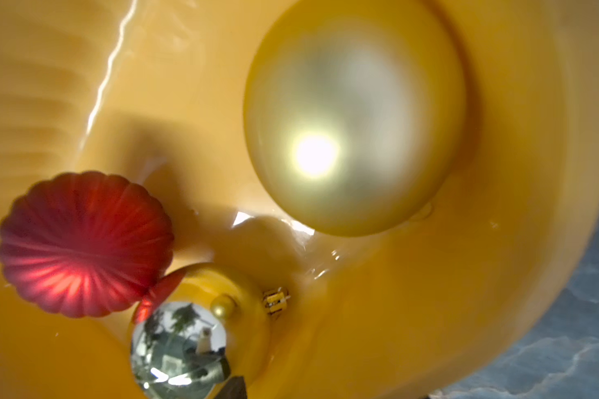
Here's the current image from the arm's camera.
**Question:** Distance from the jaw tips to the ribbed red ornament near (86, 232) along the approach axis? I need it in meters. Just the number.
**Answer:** 0.035

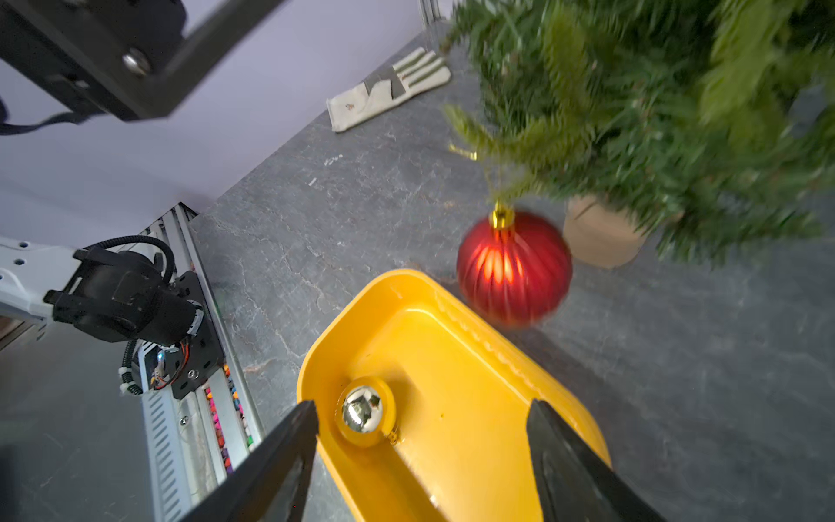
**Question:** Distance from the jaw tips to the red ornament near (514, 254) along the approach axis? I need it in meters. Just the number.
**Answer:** 0.096

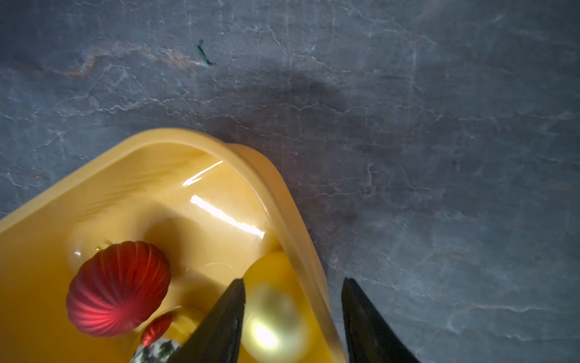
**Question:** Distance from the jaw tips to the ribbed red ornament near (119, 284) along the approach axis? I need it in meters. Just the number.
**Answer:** 0.024

